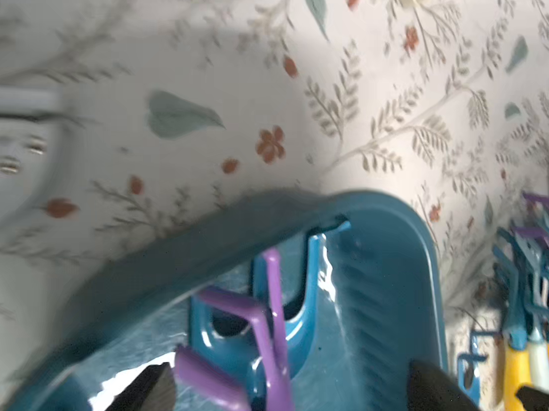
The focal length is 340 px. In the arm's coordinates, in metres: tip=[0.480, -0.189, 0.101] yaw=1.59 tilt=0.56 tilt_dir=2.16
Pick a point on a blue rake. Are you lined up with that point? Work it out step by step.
Blue rake: at (308, 306)
Where the gripper would land: (219, 287)
Offset right in the picture ~ 0.053 m
Offset up in the picture ~ -0.027 m
Picture right, in the arm's axes = (cos(yaw), sin(yaw)) = (cos(1.59), sin(1.59)) = (-0.019, 1.000)
Picture up, in the arm's axes = (-sin(yaw), cos(yaw)) = (-1.000, -0.019)
Move = offset right * picture right + offset up * picture up = 0.053 * (-0.019, 1.000) + (-0.027) * (-1.000, -0.019) = (0.026, 0.054) m
Target = tip + move = (0.480, -0.189) + (0.026, 0.054) = (0.506, -0.135) m
Length of the move = sqrt(0.026**2 + 0.054**2) = 0.060 m
Lined up (within 0.02 m)? 0.060 >= 0.02, so no
